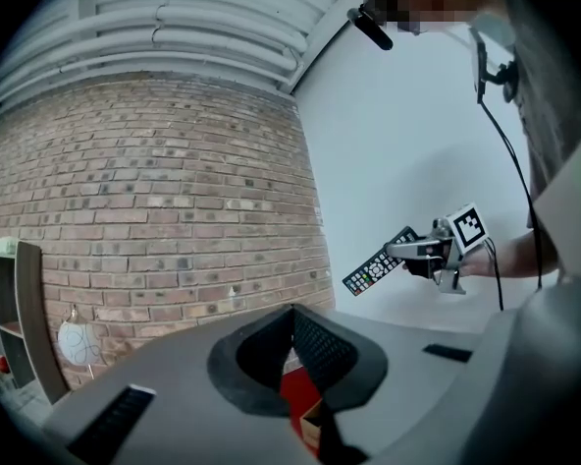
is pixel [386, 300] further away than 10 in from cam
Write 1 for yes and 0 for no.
1
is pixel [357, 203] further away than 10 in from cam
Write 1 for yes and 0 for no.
1
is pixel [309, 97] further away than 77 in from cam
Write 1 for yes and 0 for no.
0
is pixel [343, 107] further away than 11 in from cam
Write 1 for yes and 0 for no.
1
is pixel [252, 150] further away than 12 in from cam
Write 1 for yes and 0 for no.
1
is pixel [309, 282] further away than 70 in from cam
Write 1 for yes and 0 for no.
0
